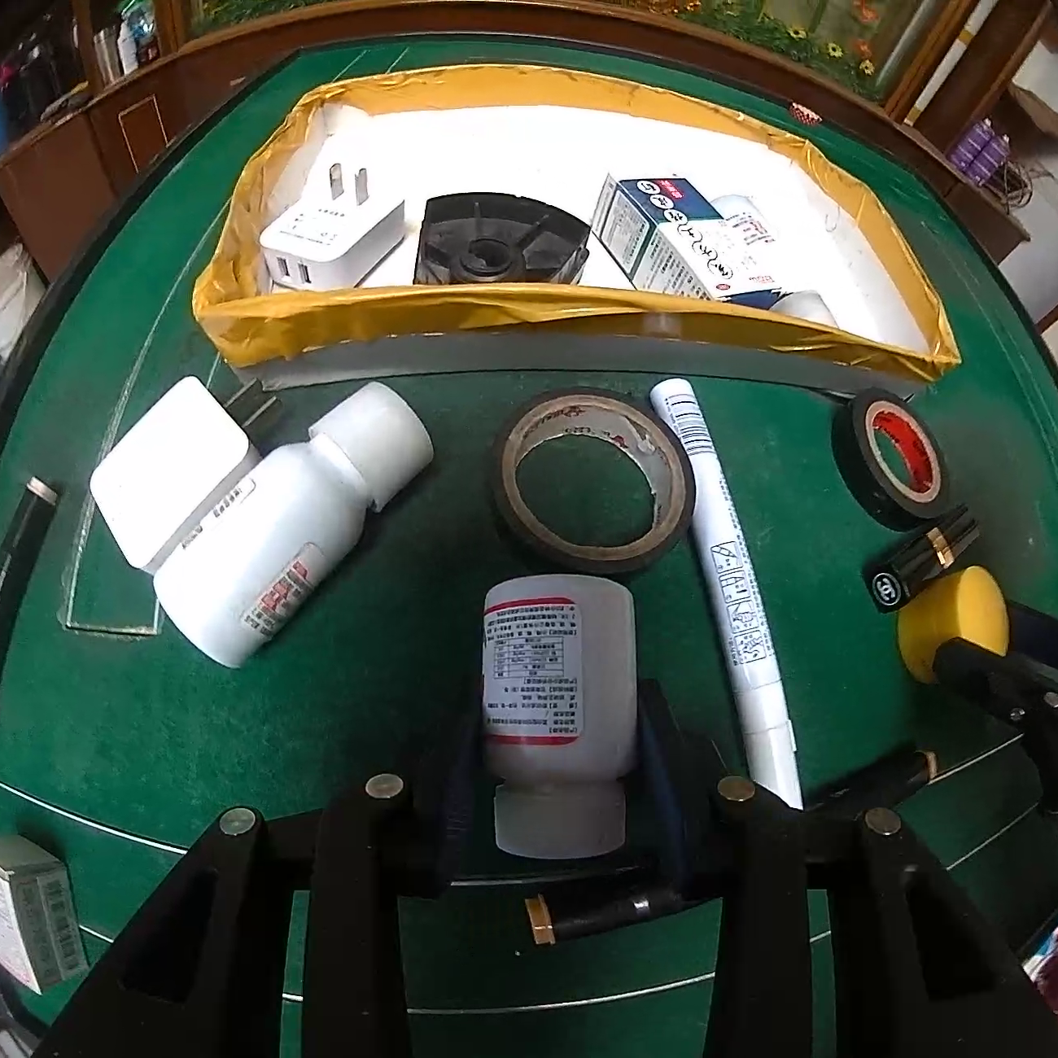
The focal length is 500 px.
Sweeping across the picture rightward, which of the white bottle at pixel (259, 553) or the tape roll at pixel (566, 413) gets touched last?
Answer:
the tape roll
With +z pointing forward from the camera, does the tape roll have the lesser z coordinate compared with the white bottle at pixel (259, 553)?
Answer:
no
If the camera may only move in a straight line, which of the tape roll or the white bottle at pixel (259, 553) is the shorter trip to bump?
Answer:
the white bottle
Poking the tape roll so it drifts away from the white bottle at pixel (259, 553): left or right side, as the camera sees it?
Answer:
left
